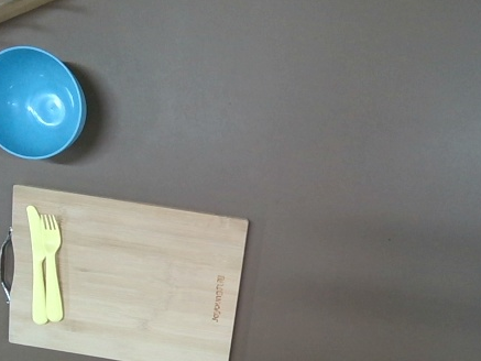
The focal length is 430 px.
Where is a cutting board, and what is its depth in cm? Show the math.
Location: (129, 277)
Opposite edges: (12, 264), (237, 299)
Apparent size = √((237 − 12)² + (299 − 264)²) = 228 px
True size ≈ 32.9 cm
Depth = focal length × true size / apparent size = 430 × 32.9 / 228 = 62.0 cm
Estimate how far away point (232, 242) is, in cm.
59.5
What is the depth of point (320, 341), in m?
0.63
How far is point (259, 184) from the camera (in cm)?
59.1
